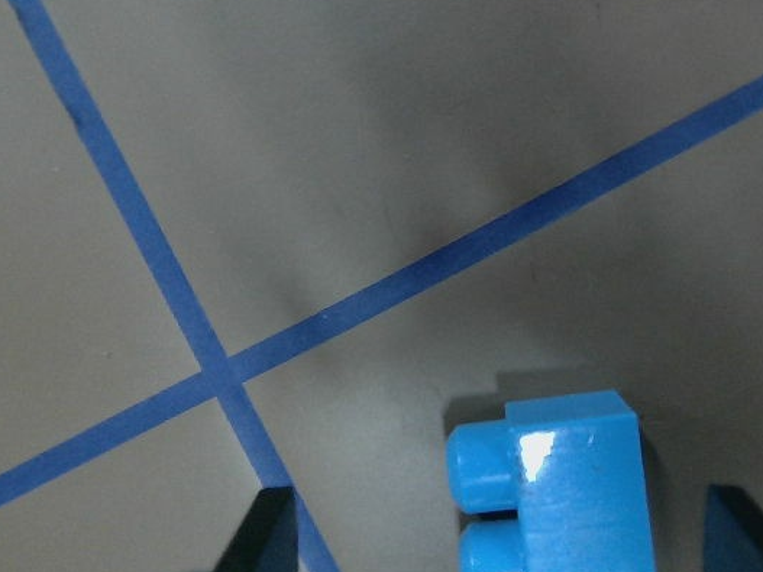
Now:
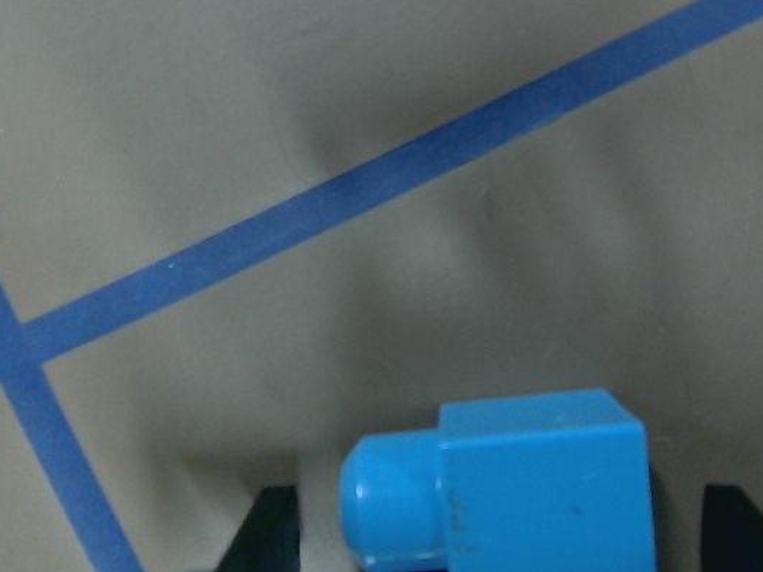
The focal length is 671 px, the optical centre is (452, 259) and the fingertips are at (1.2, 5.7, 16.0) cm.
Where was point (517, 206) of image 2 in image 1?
[551, 269]
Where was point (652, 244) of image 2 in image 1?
[643, 292]
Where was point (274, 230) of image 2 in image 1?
[390, 291]
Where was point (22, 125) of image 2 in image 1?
[226, 226]
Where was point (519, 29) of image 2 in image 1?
[548, 152]
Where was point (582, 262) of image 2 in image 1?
[596, 306]
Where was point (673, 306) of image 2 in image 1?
[659, 333]
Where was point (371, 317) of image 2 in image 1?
[455, 346]
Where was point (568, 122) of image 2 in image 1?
[584, 211]
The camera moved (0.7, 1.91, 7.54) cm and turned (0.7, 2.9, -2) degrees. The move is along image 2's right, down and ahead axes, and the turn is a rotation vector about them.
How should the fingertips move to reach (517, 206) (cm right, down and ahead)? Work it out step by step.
In image 1: (551, 269)
Lens distortion: small
With the camera's turn undone = (551, 269) rotated by (-0.7, -2.9, 2) degrees = (516, 280)
Parallax in y = 280 - 206 = 74 px
Pixels from centre = 280 - 259 = 21 px
Depth = (focal length * move down - pixels from centre * move ahead) / parallax = (671 * 1.91 - 21 * 7.54) / 74 = (1281.61 - 158.34) / 74 = 1123.27 / 74 = 15.2 cm
Right of the camera = (x - centre x) * depth / focal length = (517 - 452) * 15.2 / 671 = 1.5 cm
Down from the camera = (y - centre y) * depth / focal length = (206 - 259) * 15.2 / 671 = -1.2 cm
From the fingertips = (right, down, depth) - fingertips = (1.5, -1.2, 15.2) - (1.2, 5.7, 16.0) = (0.3, -6.9, -0.8) cm
Between the fingers? no
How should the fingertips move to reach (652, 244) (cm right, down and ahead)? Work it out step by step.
In image 1: (643, 292)
Lens distortion: small
With the camera's turn undone = (643, 292) rotated by (-0.7, -2.9, 2) degrees = (606, 306)
Parallax in y = 306 - 244 = 62 px
Pixels from centre = 306 - 259 = 47 px
Depth = (focal length * move down - pixels from centre * move ahead) / parallax = (671 * 1.91 - 47 * 7.54) / 62 = (1281.61 - 354.38) / 62 = 927.23 / 62 = 15.0 cm
Right of the camera = (x - centre x) * depth / focal length = (652 - 452) * 15.0 / 671 = 4.5 cm
Down from the camera = (y - centre y) * depth / focal length = (244 - 259) * 15.0 / 671 = -0.3 cm
From the fingertips = (right, down, depth) - fingertips = (4.5, -0.3, 15.0) - (1.2, 5.7, 16.0) = (3.3, -6.0, -1.0) cm
Between the fingers? no
